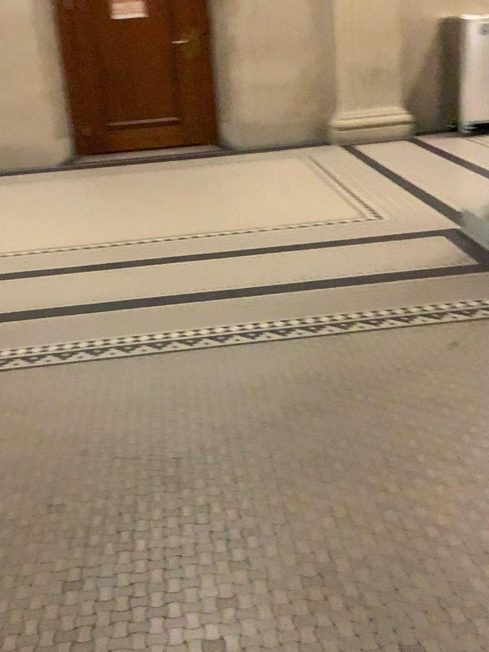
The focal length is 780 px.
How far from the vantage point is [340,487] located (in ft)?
6.98

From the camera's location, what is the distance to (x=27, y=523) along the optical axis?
2.06 metres

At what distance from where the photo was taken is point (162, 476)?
7.32 feet

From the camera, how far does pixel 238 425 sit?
247 centimetres

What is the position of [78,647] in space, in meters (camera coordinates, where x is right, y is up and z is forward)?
(-0.35, -0.67, 1.66)

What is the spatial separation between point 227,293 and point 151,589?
1912mm

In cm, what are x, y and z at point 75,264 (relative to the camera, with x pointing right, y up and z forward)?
(-91, 33, 412)

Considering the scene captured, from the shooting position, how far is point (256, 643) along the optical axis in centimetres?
164

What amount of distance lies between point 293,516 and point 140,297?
1.79 meters

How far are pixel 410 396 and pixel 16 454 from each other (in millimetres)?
1263

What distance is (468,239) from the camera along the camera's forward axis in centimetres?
397

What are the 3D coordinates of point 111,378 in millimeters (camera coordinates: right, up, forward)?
(-488, -190, 2843)

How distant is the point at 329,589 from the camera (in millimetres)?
1772

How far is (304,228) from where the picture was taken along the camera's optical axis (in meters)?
4.41

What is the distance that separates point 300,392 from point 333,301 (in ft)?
2.77

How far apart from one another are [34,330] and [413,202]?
2.53 meters

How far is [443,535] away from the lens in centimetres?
192
